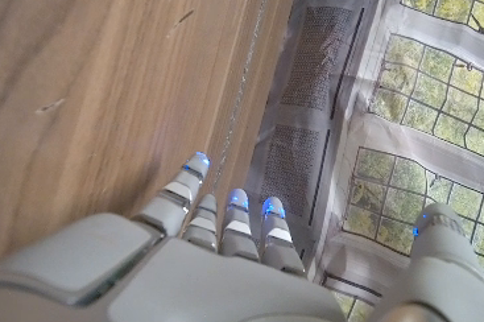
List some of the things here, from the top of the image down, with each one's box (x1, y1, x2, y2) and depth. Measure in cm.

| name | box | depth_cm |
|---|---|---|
| grey perforated panel | [281, 7, 352, 111] | 60.5 |
| grey perforated panel | [261, 125, 320, 216] | 60.7 |

